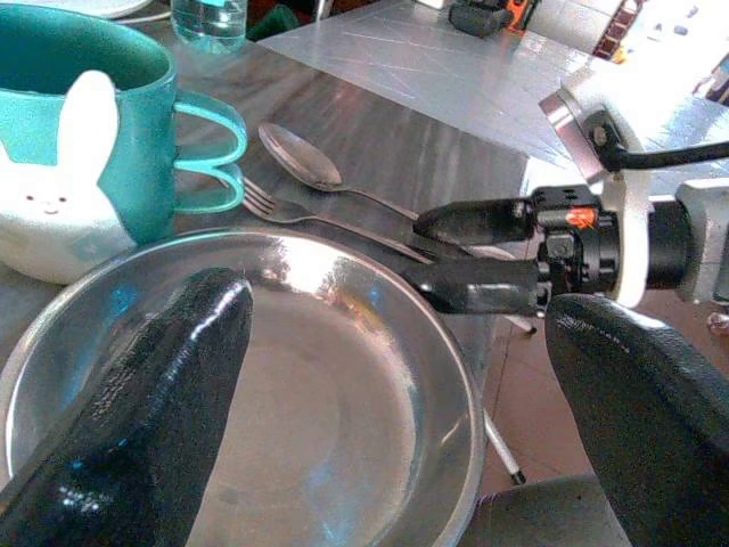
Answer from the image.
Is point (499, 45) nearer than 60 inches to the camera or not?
Yes
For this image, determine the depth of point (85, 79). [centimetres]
Approximately 14.4 centimetres
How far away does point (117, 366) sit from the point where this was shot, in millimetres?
Approximately 64 millimetres
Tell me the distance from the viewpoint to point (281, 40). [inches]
Approximately 21.6 inches
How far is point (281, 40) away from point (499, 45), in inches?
Approximately 19.2 inches
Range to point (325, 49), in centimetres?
Approximately 57.0 centimetres
